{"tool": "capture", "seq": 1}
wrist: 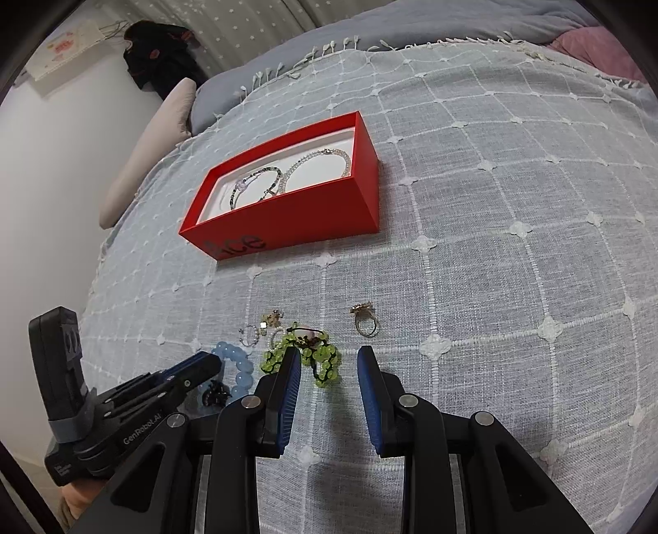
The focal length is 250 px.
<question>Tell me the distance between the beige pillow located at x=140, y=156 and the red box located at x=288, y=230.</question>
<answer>about 901 millimeters</answer>
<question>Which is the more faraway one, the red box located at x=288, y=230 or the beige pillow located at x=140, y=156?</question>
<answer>the beige pillow</answer>
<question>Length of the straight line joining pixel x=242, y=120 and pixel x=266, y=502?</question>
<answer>about 678 millimeters</answer>
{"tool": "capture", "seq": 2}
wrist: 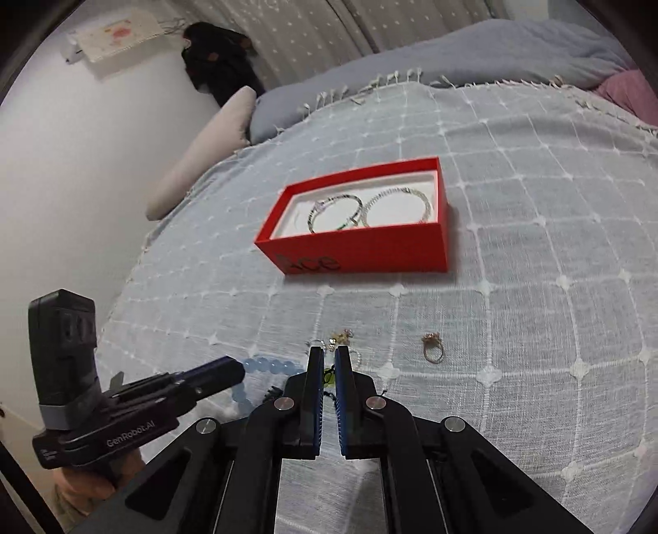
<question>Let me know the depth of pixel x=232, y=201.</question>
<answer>about 519 millimeters</answer>
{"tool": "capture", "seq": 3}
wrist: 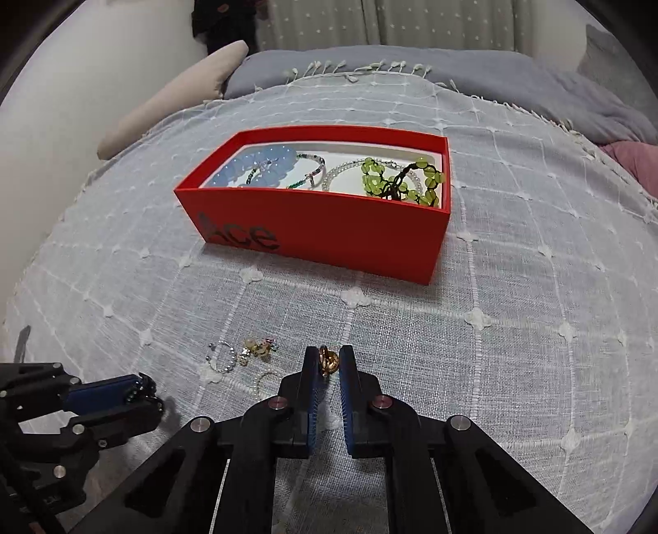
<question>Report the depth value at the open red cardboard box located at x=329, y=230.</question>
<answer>about 135 millimeters</answer>
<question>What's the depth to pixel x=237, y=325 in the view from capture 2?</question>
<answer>about 280 millimeters</answer>
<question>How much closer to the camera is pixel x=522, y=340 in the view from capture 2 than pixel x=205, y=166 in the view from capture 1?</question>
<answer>297 millimeters</answer>
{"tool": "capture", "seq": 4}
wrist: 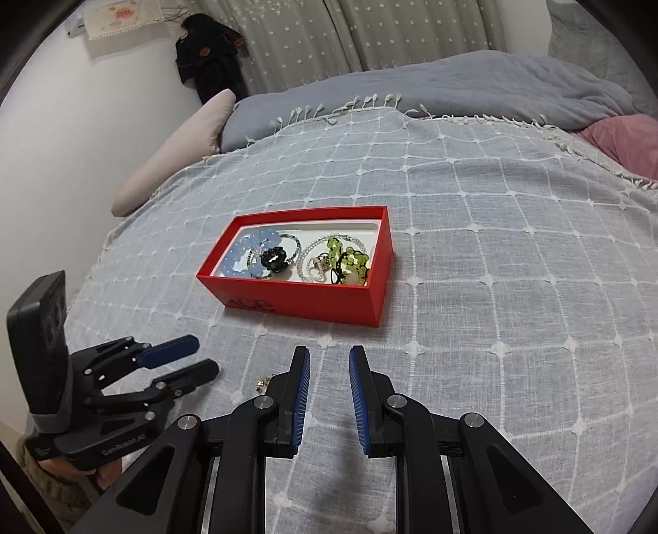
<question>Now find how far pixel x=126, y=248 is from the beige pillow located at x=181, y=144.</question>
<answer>about 436 millimeters</answer>
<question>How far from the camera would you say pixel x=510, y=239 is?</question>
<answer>about 218 millimeters</answer>
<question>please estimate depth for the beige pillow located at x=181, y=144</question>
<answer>about 690 millimeters</answer>
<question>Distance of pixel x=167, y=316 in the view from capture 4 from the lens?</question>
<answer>about 302 millimeters</answer>
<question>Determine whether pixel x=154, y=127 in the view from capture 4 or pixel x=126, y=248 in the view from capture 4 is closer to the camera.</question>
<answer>pixel x=126, y=248 in the view from capture 4</answer>
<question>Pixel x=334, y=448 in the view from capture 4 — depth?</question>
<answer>about 158 millimeters</answer>
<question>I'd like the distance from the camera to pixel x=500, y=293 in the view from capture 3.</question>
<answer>about 133 millimeters</answer>
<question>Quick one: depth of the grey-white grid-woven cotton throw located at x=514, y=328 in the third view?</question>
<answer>about 119 millimeters</answer>
